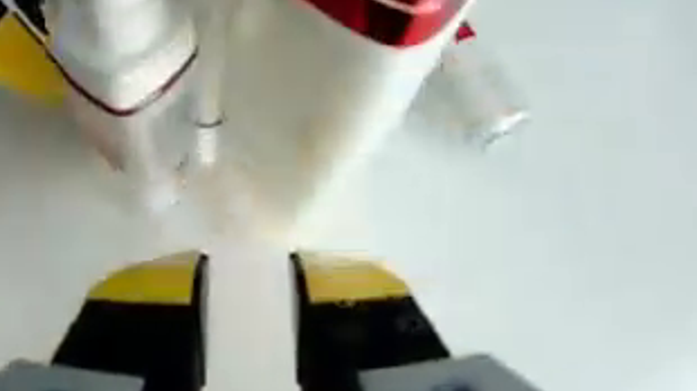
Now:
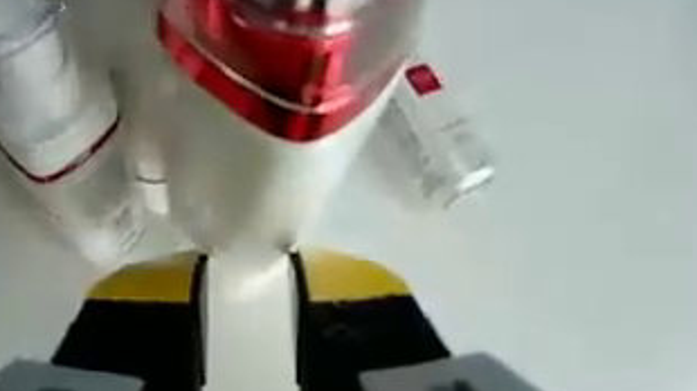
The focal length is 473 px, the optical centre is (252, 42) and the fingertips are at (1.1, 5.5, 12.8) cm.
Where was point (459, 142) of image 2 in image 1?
[495, 87]
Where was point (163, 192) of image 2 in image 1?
[215, 138]
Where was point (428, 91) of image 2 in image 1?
[466, 38]
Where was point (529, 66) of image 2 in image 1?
[551, 22]
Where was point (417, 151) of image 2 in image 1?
[455, 95]
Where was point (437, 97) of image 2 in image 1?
[473, 45]
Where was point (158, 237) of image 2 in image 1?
[202, 190]
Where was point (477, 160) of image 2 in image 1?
[512, 104]
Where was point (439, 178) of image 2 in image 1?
[476, 121]
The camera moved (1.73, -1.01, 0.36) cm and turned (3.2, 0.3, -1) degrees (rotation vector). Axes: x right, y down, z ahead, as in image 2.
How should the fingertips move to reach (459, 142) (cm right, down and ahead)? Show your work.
Same point in image 1: (495, 87)
Lens distortion: too large to triangulate
Depth by eye ≈ 17.6 cm
Right of the camera ≈ 8.4 cm
Down from the camera ≈ 4.1 cm
Offset = (right, down, depth) - fingertips = (8.4, 4.1, 17.6) - (1.1, 5.5, 12.8) = (7.3, -1.4, 4.8) cm
Is that point where the fingertips would close? no
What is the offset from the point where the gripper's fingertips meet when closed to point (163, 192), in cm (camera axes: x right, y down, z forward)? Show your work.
Same point in image 1: (215, 138)
Lens distortion: too large to triangulate
Depth by eye ≈ 16.7 cm
Right of the camera ≈ -3.3 cm
Down from the camera ≈ 5.6 cm
Offset = (right, down, depth) - fingertips = (-3.3, 5.6, 16.7) - (1.1, 5.5, 12.8) = (-4.4, 0.1, 3.9) cm
Is that point where the fingertips would close? no
